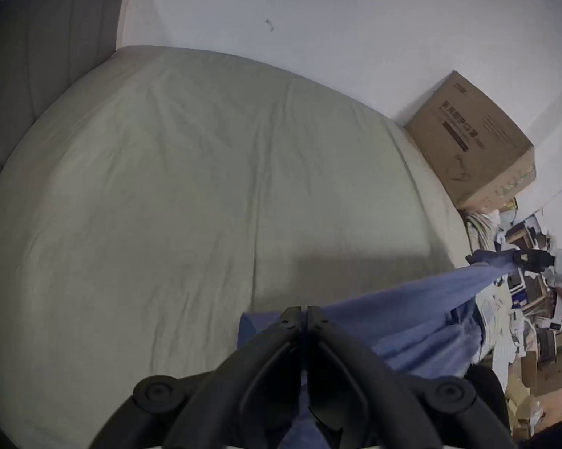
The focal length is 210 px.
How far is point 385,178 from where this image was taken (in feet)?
1.689

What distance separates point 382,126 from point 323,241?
74.6 centimetres

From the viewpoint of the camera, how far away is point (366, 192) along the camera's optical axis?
43.7cm

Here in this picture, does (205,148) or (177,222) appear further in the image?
(205,148)

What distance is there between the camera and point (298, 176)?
37.6 cm

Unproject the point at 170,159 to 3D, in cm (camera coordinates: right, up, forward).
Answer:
(-17.7, 10.0, 28.8)

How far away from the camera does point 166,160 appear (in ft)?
0.933

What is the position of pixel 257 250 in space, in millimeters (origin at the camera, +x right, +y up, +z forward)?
(-32, -34, 272)

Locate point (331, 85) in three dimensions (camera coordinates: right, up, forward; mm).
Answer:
(215, 628, 774)

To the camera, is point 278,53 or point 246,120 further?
point 278,53

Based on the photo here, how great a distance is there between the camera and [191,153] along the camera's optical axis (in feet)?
1.015

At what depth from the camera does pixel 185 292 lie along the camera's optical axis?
210 millimetres

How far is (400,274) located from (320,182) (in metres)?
0.241

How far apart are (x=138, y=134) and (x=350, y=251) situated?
0.421 meters

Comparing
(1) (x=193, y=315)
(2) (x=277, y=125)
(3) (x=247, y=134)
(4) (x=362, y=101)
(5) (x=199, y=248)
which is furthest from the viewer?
(4) (x=362, y=101)

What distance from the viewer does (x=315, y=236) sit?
32.0 centimetres

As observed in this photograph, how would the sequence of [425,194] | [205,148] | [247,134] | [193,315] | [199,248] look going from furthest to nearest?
[425,194]
[247,134]
[205,148]
[199,248]
[193,315]

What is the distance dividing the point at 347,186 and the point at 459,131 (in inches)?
32.65

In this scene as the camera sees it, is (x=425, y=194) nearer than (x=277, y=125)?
No

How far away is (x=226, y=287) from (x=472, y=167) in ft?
3.397

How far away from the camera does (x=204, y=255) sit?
24.1 centimetres

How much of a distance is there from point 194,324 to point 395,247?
387 mm

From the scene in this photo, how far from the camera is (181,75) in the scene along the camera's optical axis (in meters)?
0.426
